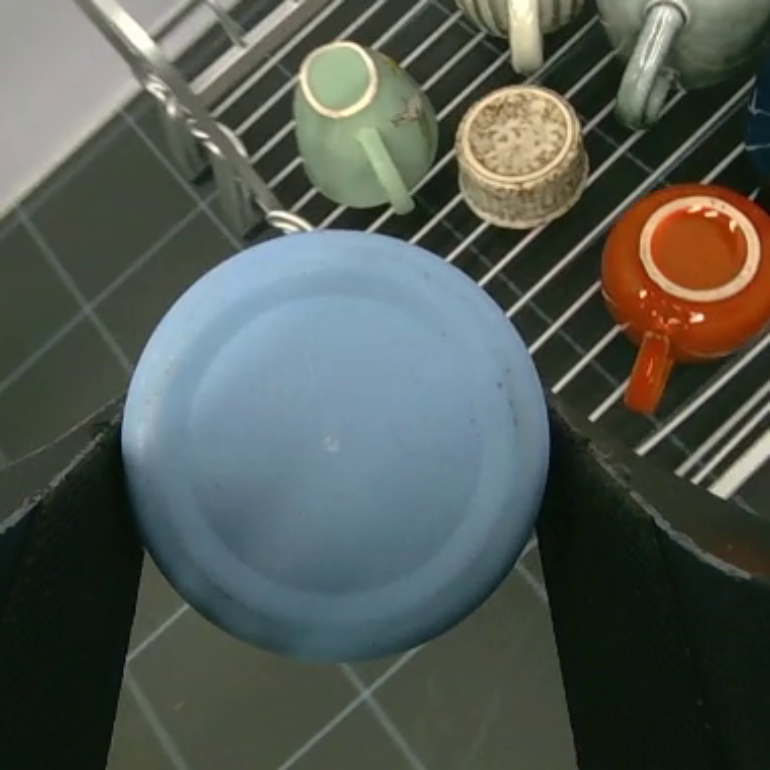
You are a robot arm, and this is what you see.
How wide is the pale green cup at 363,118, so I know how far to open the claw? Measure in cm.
Close to 8.3 centimeters.
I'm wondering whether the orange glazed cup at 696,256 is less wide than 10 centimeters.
yes
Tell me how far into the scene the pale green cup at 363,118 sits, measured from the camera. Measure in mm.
Roughly 419 millimeters.
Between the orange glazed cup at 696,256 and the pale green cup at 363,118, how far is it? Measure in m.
My estimate is 0.180 meters.
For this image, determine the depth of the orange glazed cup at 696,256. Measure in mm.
Close to 349 millimeters.
